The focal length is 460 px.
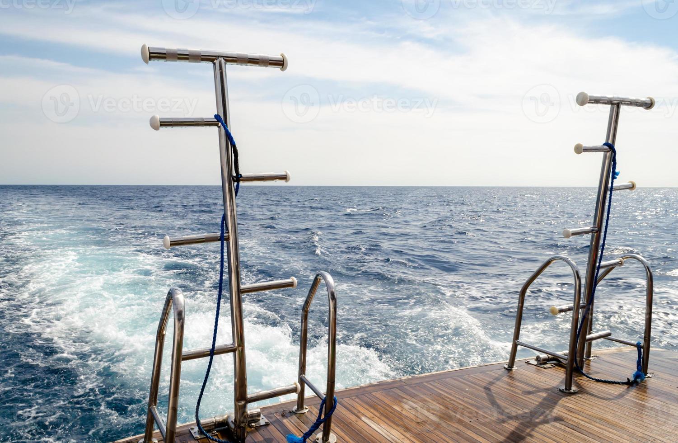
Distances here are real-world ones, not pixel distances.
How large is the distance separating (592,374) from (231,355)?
380cm

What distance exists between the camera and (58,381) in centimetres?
473

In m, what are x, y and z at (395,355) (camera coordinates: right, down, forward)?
(0.72, 1.70, 5.89)

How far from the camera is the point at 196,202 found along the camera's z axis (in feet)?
132

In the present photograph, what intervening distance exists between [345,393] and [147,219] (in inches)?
773

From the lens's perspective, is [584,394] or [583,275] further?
[583,275]

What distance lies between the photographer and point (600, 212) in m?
3.15

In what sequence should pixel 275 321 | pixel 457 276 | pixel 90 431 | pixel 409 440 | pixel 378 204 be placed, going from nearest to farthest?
pixel 409 440, pixel 90 431, pixel 275 321, pixel 457 276, pixel 378 204

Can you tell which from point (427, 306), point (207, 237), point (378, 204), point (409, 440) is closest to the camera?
point (207, 237)

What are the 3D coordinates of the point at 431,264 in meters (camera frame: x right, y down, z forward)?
(2.51, 1.18, 12.62)

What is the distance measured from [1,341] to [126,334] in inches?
54.4

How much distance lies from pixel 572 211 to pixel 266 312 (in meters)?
41.8

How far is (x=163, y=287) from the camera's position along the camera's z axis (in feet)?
28.1

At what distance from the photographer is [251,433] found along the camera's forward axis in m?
2.44

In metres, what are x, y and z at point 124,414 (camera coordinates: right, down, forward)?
(-1.96, 1.76, 4.23)

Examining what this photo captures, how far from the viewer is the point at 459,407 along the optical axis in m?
2.81

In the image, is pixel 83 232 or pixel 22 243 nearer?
pixel 22 243

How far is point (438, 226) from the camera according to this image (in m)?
24.5

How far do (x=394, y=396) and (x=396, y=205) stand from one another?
1565 inches

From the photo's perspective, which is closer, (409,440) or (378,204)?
(409,440)

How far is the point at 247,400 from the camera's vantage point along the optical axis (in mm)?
2248

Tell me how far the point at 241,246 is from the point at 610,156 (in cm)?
1226

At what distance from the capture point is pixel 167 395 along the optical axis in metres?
5.03
